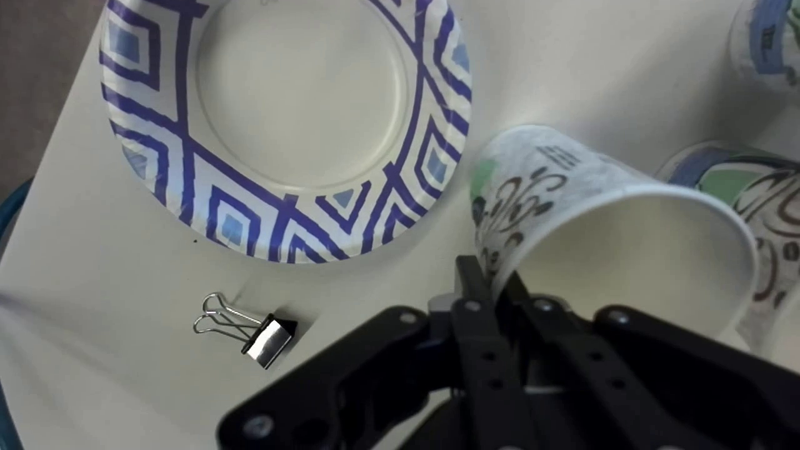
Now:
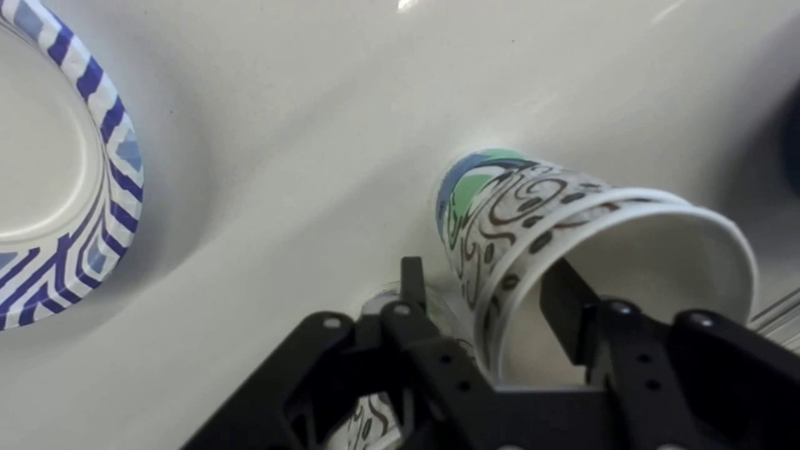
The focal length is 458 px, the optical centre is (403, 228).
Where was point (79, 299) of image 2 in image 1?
[426, 211]
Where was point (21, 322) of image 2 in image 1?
[384, 241]
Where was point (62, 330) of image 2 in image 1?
[386, 256]
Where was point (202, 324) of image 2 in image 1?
hidden
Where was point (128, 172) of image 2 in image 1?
[461, 76]
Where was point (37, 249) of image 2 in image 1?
[368, 182]
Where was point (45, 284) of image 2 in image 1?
[394, 204]
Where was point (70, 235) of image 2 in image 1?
[393, 162]
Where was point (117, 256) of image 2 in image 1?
[455, 163]
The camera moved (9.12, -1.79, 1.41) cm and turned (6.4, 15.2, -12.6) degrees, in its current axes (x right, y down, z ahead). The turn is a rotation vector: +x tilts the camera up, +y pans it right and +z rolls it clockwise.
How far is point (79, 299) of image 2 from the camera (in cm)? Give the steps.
Match in image 1: (426, 211)
Lens distortion: small
Without the rotation = (426, 211) rotated by (-6.4, -15.2, 12.6) degrees = (301, 254)
Parallax in x = 301 - 79 = 222 px
Pixels from centre = 301 - 403 = -102 px
Depth = (focal length · move right - pixels from centre · move ahead) / parallax = (458 · 9.12 - (-102) · 1.41) / 222 = (4176.96 - (-143.82)) / 222 = 4320.78 / 222 = 19.5 cm
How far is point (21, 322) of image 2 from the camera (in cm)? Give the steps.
Match in image 1: (384, 241)
Lens distortion: small
Without the rotation = (384, 241) rotated by (-6.4, -15.2, 12.6) degrees = (250, 276)
Parallax in x = 250 - 21 = 229 px
Pixels from centre = 250 - 403 = -153 px
Depth = (focal length · move right - pixels from centre · move ahead) / parallax = (458 · 9.12 - (-153) · 1.41) / 229 = (4176.96 - (-215.73)) / 229 = 4392.69 / 229 = 19.2 cm
